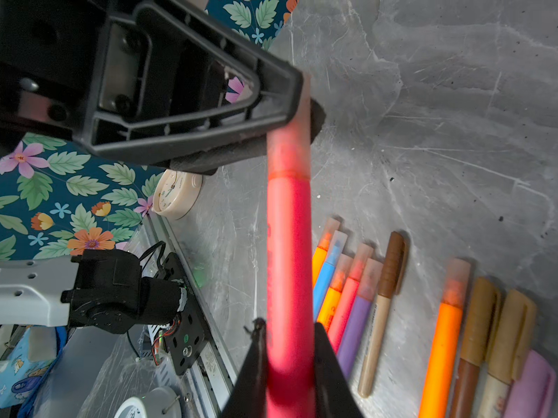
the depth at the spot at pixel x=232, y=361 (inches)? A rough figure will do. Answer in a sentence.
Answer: In this image, the depth of the spot at pixel x=232, y=361 is roughly 12 in.
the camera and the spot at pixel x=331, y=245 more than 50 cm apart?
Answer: No
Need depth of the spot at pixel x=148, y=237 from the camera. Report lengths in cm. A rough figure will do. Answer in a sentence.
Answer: In this image, the depth of the spot at pixel x=148, y=237 is roughly 54 cm.
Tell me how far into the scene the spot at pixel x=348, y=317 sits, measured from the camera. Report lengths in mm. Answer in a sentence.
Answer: The estimated depth of the spot at pixel x=348, y=317 from the camera is 222 mm.
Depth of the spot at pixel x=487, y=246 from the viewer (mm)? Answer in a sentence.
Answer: From where the picture was taken, the spot at pixel x=487, y=246 is about 184 mm away.
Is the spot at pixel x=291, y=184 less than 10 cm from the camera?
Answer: Yes
